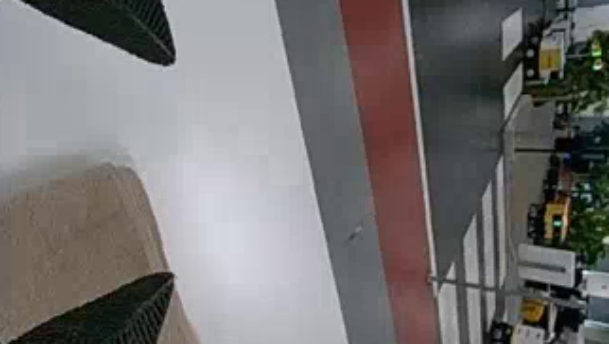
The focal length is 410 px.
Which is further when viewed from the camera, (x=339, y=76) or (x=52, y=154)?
(x=339, y=76)

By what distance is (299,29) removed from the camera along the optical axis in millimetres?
1827

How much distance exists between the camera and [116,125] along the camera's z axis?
0.321 meters

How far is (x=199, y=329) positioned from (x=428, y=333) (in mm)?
3608

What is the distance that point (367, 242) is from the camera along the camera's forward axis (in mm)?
2476

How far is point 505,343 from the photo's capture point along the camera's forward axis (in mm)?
6266

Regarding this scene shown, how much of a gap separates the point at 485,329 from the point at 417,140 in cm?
409.2

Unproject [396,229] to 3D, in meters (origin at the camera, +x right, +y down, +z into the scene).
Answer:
(0.648, 0.406, 2.844)

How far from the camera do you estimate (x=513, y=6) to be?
21.441 ft

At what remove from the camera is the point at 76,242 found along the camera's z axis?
0.301m

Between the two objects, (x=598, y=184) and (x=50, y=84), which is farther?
(x=598, y=184)

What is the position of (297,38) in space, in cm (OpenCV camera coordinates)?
(-2.6, -59.0, 181.3)

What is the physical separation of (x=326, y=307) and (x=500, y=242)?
21.531ft

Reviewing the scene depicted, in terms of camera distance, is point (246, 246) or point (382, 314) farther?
point (382, 314)

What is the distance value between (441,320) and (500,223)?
9.877ft

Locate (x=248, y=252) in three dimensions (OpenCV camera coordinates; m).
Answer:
(-0.058, 0.085, 0.441)

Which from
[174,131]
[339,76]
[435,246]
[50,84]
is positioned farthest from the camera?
[435,246]

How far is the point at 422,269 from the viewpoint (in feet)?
10.967

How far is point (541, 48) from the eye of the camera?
7527 mm

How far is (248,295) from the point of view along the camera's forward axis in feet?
1.459

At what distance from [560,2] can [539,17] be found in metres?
4.173

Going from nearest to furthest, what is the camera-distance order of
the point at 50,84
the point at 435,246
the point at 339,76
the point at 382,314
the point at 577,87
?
1. the point at 50,84
2. the point at 339,76
3. the point at 382,314
4. the point at 435,246
5. the point at 577,87

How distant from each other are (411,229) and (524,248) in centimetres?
543.6
